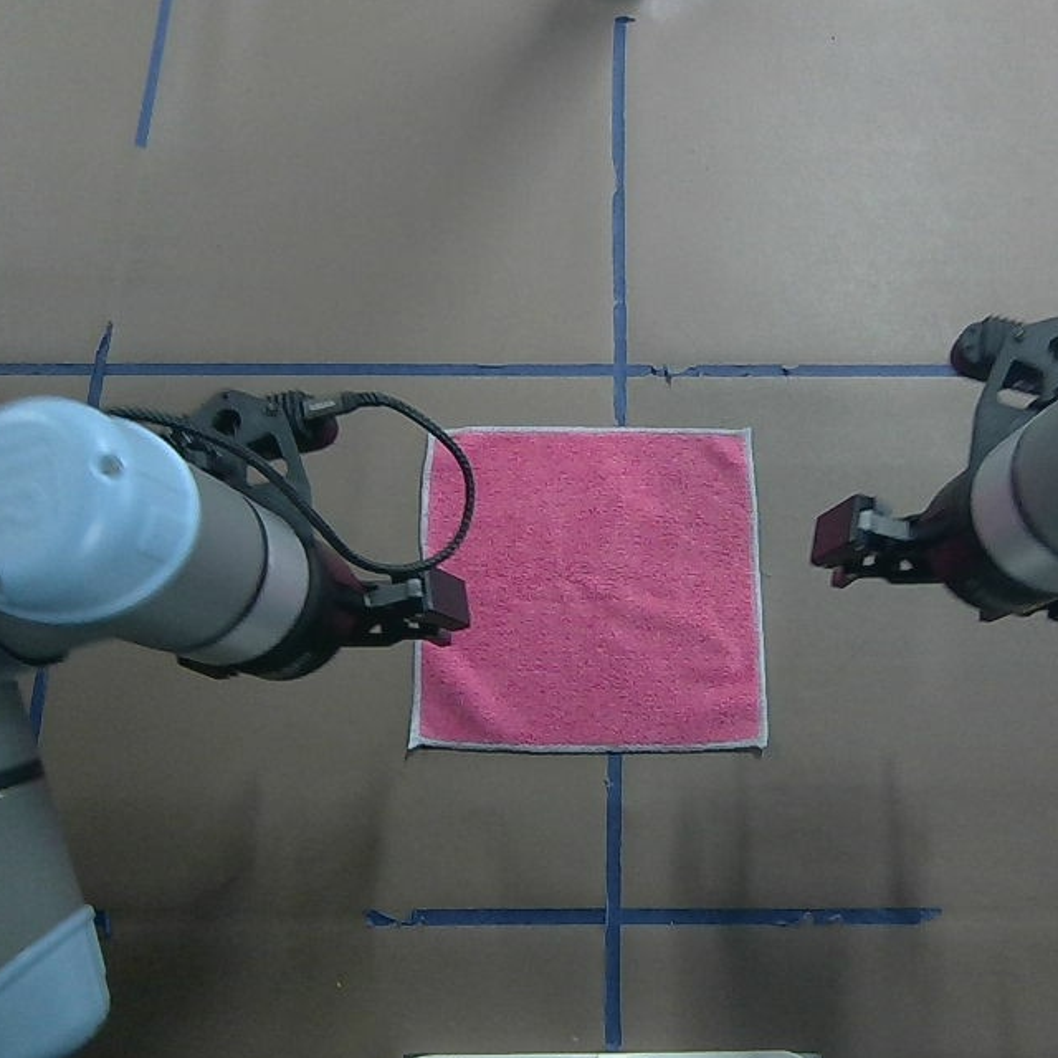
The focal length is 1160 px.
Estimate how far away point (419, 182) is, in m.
0.957
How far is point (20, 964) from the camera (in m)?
0.424
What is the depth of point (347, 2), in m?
1.025
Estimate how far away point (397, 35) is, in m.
1.018
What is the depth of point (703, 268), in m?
0.934
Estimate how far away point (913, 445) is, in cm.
88.3
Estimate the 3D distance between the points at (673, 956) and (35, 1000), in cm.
41.4
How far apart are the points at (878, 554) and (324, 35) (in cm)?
71.6
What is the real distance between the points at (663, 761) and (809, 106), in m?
0.567
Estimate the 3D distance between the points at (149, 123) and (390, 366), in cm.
31.6
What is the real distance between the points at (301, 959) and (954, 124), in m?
0.820
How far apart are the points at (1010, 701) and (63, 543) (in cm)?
63.2
